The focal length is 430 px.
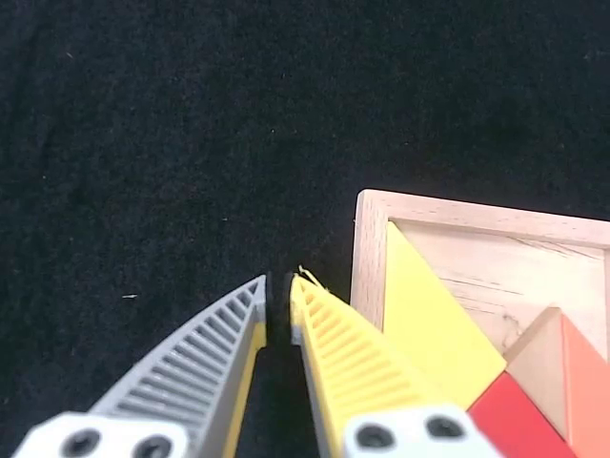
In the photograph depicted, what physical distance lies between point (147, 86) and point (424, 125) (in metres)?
0.114

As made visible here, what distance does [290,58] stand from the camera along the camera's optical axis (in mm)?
181

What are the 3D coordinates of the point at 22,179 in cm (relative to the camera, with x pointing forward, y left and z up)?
(15.3, 9.5, 1.5)

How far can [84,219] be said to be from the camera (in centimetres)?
15.4

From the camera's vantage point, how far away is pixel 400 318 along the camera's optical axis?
0.164 metres

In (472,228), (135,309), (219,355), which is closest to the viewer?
(219,355)

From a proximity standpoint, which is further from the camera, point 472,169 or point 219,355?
point 472,169

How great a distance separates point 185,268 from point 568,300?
0.510ft

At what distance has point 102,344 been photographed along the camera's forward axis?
147 millimetres

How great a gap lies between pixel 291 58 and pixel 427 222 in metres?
0.088

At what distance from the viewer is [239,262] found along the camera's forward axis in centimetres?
16.0

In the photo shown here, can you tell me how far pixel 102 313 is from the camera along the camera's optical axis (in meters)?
0.149

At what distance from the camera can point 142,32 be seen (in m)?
0.171

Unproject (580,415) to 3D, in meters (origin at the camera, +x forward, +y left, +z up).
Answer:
(0.167, -0.111, -0.074)

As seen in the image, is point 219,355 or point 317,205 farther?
point 317,205

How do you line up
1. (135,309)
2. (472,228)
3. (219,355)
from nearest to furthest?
(219,355) < (135,309) < (472,228)

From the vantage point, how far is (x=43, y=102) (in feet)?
0.522

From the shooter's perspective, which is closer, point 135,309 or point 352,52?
point 135,309

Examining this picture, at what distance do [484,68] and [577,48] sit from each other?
5.4 centimetres

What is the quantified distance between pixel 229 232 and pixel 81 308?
2.21 inches

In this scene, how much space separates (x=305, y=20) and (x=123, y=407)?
164 millimetres

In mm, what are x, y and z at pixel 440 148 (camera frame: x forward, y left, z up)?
(185, -62, 32)

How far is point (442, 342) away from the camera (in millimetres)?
164
